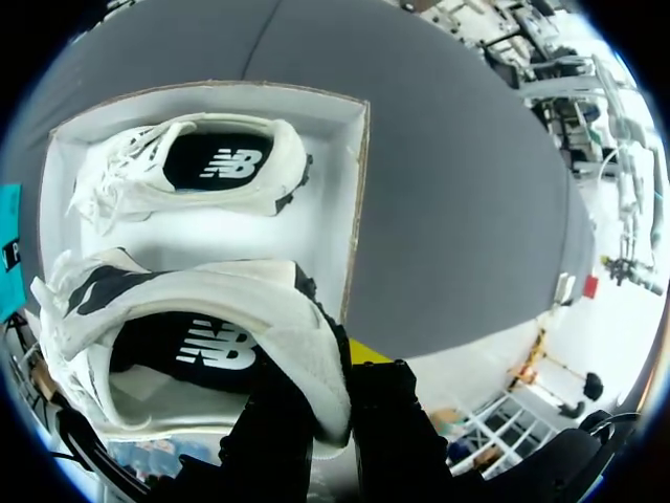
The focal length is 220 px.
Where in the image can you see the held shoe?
(210, 346)

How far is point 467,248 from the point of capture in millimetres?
348

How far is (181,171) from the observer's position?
0.16m

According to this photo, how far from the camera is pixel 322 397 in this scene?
0.07 m

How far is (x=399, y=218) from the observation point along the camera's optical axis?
0.29 metres

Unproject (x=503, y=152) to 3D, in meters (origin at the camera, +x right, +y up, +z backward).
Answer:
(0.363, 0.228, -0.338)

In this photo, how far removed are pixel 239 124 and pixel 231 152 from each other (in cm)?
4.2

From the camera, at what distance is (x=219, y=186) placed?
0.588 feet

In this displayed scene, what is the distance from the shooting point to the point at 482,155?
320 millimetres

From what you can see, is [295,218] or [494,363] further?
[494,363]

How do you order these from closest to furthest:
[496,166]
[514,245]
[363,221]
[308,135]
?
[308,135]
[363,221]
[496,166]
[514,245]

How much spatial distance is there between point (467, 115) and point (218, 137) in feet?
1.33

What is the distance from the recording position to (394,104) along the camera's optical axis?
253 millimetres

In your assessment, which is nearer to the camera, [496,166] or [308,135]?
[308,135]

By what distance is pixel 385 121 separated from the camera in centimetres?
25.6

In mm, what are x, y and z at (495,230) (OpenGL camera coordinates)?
(329, 56, -368)

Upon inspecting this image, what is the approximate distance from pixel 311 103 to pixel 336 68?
0.496ft

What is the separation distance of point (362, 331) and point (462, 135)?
0.37 meters
